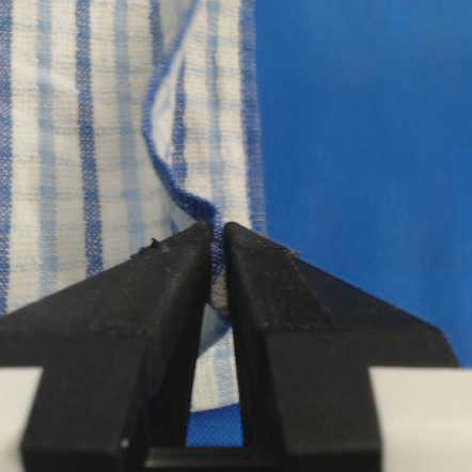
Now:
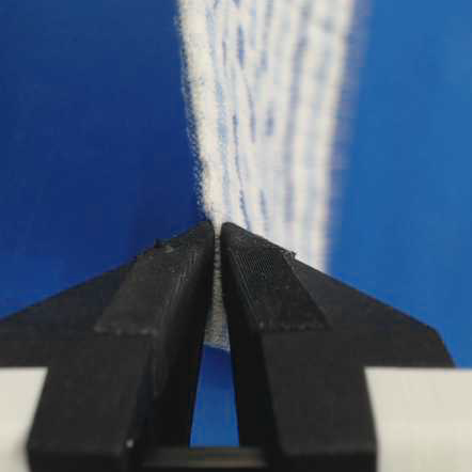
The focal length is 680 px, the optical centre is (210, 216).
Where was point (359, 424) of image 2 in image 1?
on the gripper
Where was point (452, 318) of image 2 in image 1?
hidden
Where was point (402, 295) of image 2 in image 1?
hidden
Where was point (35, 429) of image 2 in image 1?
on the gripper
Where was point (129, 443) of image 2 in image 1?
on the gripper
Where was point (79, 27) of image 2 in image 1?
out of view
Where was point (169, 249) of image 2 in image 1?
on the gripper
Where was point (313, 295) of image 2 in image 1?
on the gripper
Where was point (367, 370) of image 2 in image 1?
on the gripper
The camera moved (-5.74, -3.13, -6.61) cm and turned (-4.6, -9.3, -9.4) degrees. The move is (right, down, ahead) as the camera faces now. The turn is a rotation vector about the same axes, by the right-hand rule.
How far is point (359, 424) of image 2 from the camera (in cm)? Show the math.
In image 1: it moves with the camera, so can't triangulate
Depth by eye ≈ 7.3 cm
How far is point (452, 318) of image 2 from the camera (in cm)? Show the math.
In image 1: hidden, so can't triangulate
Depth by eye ≈ 29.2 cm
